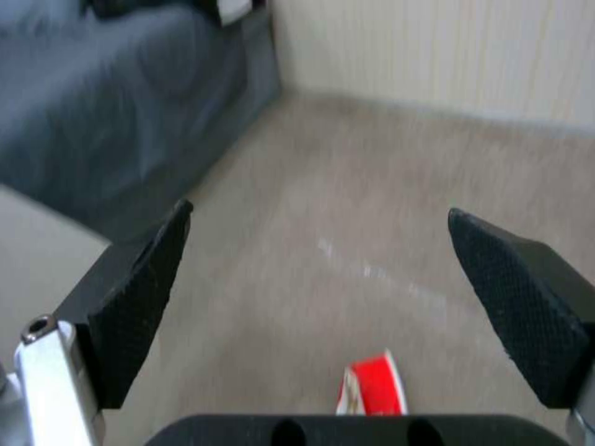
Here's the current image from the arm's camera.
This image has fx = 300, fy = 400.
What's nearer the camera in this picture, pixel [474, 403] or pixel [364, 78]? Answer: I'd say pixel [474, 403].
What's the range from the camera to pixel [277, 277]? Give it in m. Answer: The camera is 0.527 m from pixel [277, 277].
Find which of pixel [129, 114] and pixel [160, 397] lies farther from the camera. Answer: Pixel [129, 114] sits farther back.
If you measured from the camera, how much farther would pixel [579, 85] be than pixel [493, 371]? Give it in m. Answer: It's 0.179 m farther away.
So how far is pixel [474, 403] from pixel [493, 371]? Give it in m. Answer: Just about 0.040 m.
